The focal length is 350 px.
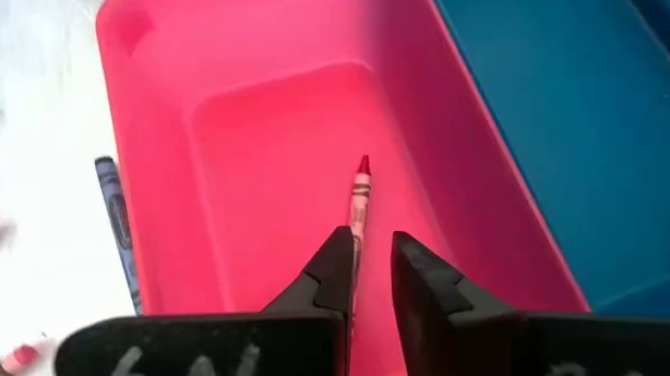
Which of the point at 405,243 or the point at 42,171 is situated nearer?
the point at 405,243

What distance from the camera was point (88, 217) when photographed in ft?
0.594

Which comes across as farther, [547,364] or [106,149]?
[106,149]

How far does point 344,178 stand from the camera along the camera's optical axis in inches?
7.68

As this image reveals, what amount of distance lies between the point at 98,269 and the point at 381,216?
14.4cm

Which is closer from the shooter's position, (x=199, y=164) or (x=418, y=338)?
(x=418, y=338)

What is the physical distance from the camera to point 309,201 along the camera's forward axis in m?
0.192

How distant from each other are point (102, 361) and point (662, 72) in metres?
0.309

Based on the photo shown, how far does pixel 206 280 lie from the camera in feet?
0.524

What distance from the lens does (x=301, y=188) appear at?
19.4 centimetres

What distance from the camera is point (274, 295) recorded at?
0.177 m

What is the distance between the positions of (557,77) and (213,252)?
227 mm

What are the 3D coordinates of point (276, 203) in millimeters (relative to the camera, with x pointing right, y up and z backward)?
(-31, -8, -191)

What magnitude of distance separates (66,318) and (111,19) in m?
0.138

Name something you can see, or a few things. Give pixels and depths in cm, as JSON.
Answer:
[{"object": "blue crayon", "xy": [116, 222], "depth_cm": 18.0}, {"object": "red crayon", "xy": [360, 191], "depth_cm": 18.5}]

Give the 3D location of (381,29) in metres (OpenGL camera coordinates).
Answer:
(0.024, 0.082, -0.183)

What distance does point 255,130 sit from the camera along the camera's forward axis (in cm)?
20.0

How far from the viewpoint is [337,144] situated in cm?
20.1
